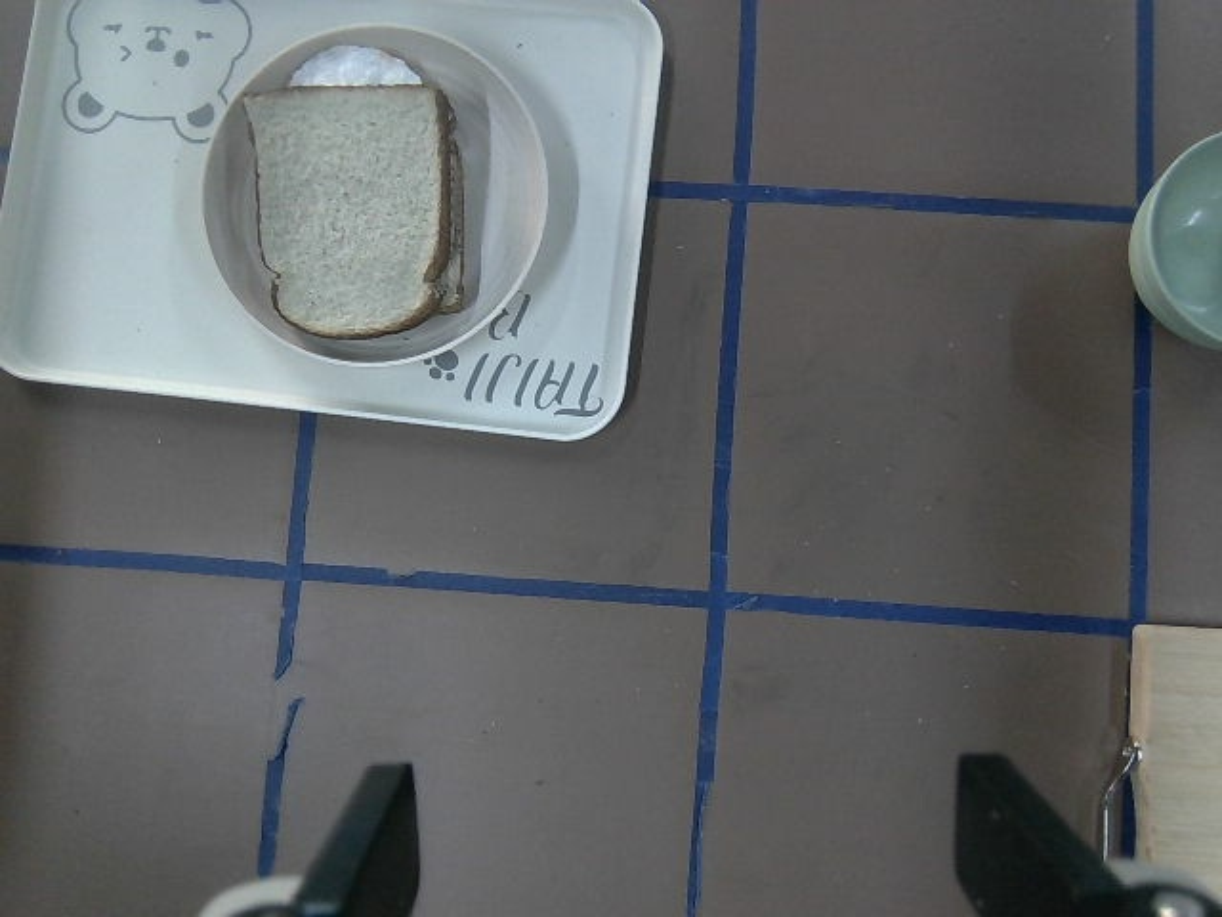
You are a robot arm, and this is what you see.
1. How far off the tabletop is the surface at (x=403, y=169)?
It's 43 mm up.
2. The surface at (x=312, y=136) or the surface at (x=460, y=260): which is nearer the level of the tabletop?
The surface at (x=460, y=260) is lower.
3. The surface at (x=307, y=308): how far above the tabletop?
It's 34 mm up.
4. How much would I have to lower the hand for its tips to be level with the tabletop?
The tips are 346 mm up.
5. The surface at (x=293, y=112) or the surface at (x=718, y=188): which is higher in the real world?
The surface at (x=293, y=112) is higher.
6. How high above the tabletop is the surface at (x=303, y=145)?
Its height is 46 mm.
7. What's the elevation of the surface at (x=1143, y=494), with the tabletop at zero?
It's 0 mm up.
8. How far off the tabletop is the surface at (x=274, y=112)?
Its height is 49 mm.
